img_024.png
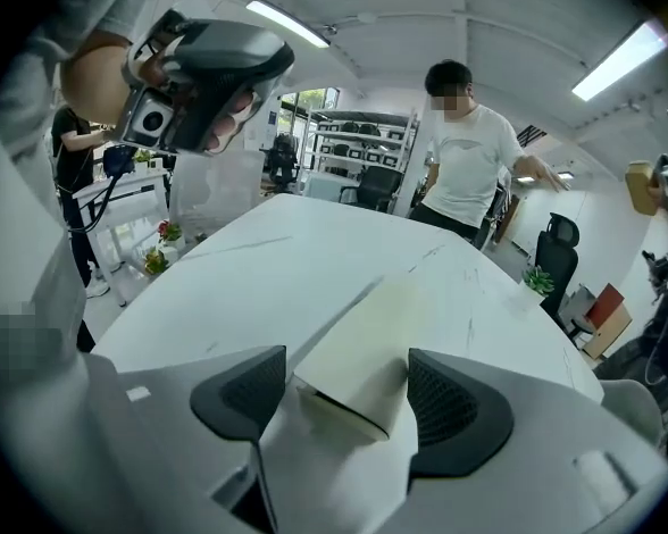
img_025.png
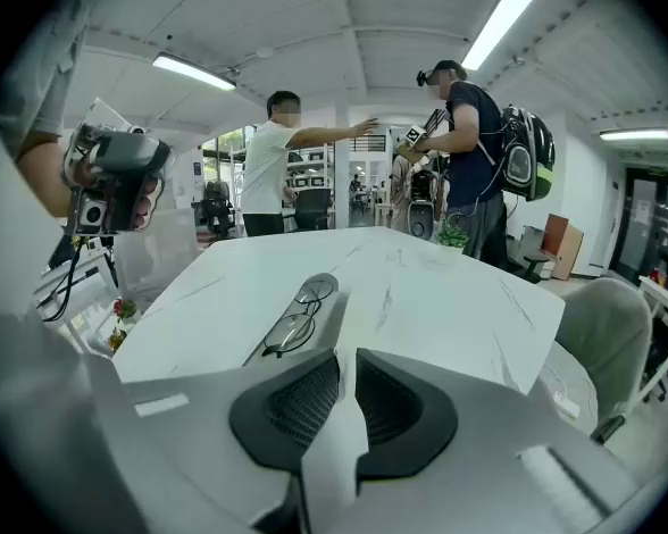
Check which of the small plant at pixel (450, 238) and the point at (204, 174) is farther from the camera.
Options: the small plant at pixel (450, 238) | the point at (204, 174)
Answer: the point at (204, 174)
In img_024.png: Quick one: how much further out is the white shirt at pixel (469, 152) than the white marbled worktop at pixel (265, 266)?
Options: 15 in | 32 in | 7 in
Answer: 15 in
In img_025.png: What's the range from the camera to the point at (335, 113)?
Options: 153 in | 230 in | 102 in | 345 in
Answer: 102 in
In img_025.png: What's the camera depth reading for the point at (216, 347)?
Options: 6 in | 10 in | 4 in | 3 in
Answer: 6 in
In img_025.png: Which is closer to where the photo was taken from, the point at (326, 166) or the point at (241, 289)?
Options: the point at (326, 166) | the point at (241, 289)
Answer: the point at (241, 289)
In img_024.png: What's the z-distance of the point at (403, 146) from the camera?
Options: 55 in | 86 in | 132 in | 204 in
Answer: 86 in
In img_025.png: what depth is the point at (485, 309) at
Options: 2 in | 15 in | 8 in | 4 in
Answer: 8 in
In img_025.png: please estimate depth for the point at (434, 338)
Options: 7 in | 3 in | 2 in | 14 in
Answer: 7 in
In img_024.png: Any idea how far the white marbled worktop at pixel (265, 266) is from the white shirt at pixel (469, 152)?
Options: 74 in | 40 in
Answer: 40 in
